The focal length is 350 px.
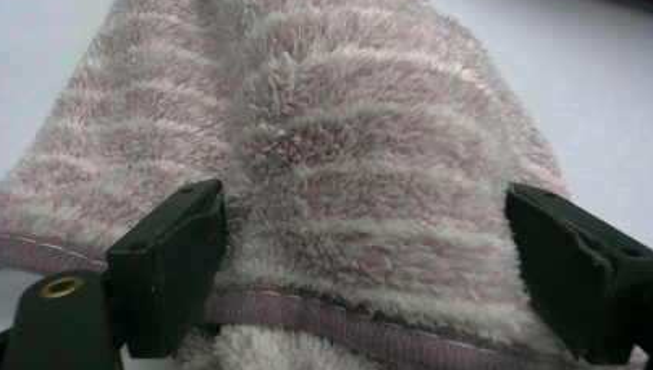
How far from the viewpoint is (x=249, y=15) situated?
0.329ft

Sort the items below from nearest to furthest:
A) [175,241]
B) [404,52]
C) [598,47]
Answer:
[175,241] → [404,52] → [598,47]

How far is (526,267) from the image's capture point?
0.08 m

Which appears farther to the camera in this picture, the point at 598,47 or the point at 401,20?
the point at 598,47

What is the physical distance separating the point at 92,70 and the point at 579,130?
0.19m

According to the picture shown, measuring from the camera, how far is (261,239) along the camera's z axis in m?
0.09

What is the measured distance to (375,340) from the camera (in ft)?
0.24

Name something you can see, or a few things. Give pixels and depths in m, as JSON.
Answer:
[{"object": "towel", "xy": [348, 149], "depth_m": 0.082}]

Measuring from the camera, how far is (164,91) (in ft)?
0.36

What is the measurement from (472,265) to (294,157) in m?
0.05

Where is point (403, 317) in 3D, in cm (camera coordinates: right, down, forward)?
(1.6, 2.8, 7.3)

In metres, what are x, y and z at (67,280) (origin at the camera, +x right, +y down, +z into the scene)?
(-0.046, 0.017, 0.062)

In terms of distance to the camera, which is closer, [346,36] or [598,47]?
[346,36]

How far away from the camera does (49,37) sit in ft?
0.47

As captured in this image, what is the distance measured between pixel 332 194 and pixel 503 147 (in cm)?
5.4

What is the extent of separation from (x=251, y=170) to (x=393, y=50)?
0.05 m

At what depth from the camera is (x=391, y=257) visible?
0.246ft

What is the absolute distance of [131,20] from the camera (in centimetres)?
12.6
